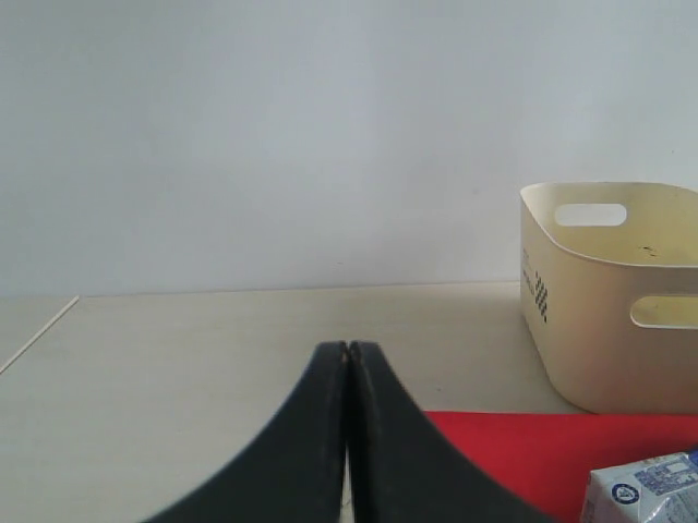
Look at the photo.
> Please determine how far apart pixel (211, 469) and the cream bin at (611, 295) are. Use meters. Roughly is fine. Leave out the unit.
0.31
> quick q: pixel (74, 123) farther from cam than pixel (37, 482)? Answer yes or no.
yes
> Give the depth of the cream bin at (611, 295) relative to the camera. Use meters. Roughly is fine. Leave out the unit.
0.37
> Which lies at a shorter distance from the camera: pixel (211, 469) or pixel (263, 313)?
pixel (211, 469)
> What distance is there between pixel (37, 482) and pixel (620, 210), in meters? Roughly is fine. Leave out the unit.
0.61
